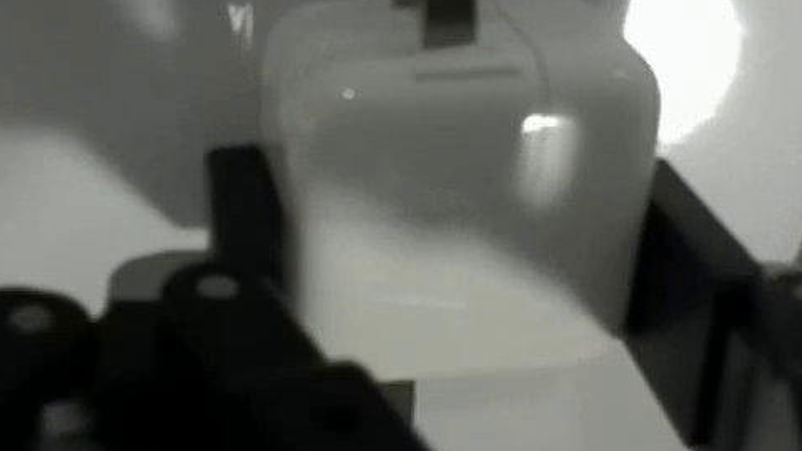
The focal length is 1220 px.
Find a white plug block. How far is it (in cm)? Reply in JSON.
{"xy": [463, 150], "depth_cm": 15.0}
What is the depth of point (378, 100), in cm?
14.7
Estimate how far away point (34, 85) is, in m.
0.171
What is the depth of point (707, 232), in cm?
14.2
